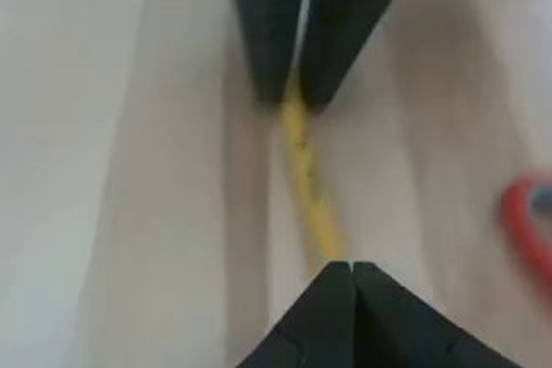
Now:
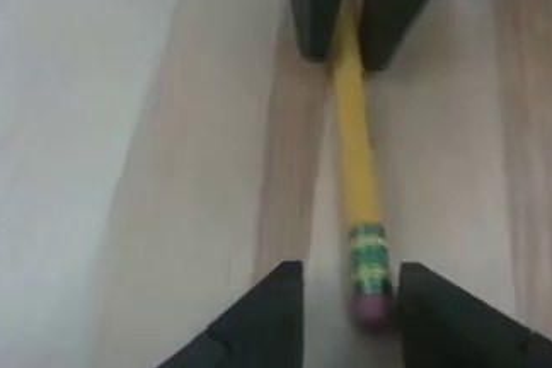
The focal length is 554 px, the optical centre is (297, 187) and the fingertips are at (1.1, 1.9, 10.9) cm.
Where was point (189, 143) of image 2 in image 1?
[158, 171]
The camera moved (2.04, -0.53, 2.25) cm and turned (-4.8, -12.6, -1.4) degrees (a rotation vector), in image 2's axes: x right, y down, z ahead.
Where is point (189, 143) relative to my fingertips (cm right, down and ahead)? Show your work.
In image 1: (158, 171)
Lens distortion: small
Corrected for the turn = (158, 171) rotated by (4.8, 12.6, 1.4) degrees = (283, 123)
Parallax in x = 283 - 189 = 94 px
Pixels from centre = 283 - 297 = -14 px
Depth = (focal length * move right - pixels from centre * move ahead) / parallax = (554 * 2.04 - (-14) * 2.25) / 94 = (1130.16 - (-31.5)) / 94 = 1161.66 / 94 = 12.4 cm
Right of the camera = (x - centre x) * depth / focal length = (189 - 297) * 12.4 / 554 = -2.4 cm
Down from the camera = (y - centre y) * depth / focal length = (143 - 187) * 12.4 / 554 = -1.0 cm
Offset = (right, down, depth) - fingertips = (-2.4, -1.0, 12.4) - (1.1, 1.9, 10.9) = (-3.5, -2.9, 1.5) cm
Between the fingers? no
